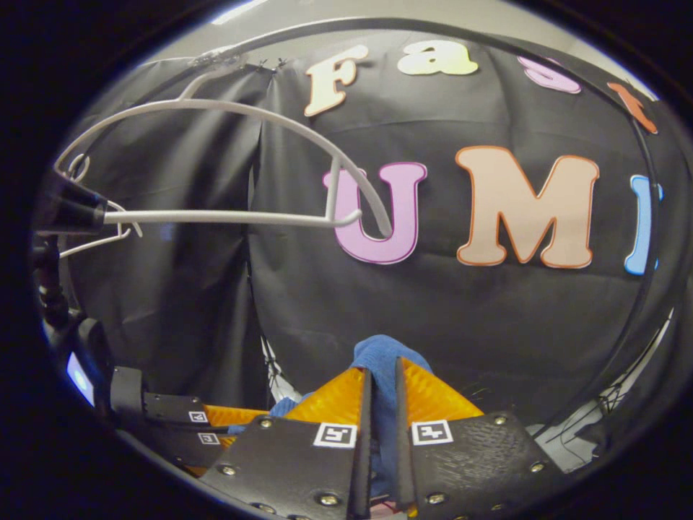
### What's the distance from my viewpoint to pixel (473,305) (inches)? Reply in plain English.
The range from the camera to pixel (473,305) is 18.9 in.

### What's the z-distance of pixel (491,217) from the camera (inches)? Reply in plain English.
In camera coordinates, pixel (491,217) has a depth of 16.0 in.

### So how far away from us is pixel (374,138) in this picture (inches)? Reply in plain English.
The camera's distance to pixel (374,138) comes out to 20.8 in.

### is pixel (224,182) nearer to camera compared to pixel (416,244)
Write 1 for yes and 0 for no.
0

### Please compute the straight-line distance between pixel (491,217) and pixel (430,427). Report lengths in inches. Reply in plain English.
The direct distance between pixel (491,217) and pixel (430,427) works out to 18.9 in.

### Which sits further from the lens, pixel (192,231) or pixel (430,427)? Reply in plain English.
Of pixel (430,427) and pixel (192,231), the one sitting further away is pixel (192,231).

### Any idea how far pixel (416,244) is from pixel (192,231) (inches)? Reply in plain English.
A string stretched from pixel (416,244) to pixel (192,231) would measure 26.0 in.

